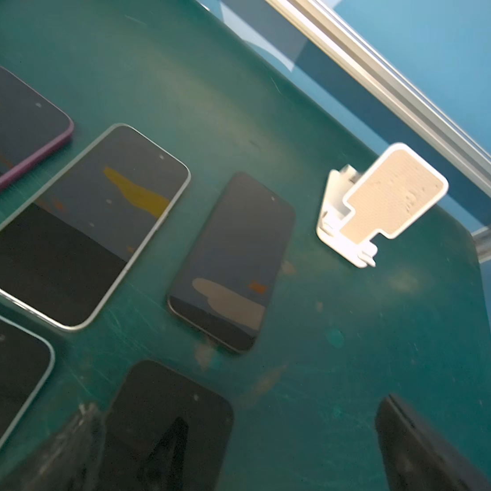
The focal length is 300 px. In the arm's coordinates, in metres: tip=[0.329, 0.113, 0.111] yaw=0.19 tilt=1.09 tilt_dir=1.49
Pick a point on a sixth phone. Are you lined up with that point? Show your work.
Sixth phone: pixel (166, 442)
Spot straight below the gripper: (157, 427)
Offset right in the picture ≈ 0.006 m
Offset up in the picture ≈ -0.006 m
Picture right, in the arm's axes = (cos(yaw), sin(yaw)) = (cos(0.19), sin(0.19)) = (0.982, 0.189)
Picture up, in the arm's axes = (-sin(yaw), cos(yaw)) = (-0.189, 0.982)
Move = offset right * picture right + offset up * picture up = 0.006 * (0.982, 0.189) + (-0.006) * (-0.189, 0.982) = (0.007, -0.005) m
Goal = tip + move = (0.329, 0.113) + (0.007, -0.005) = (0.336, 0.108) m
Length of the move = sqrt(0.007^2 + (-0.005)^2) = 0.009 m
Lined up (within 0.02 m)? 0.009 < 0.02, so yes
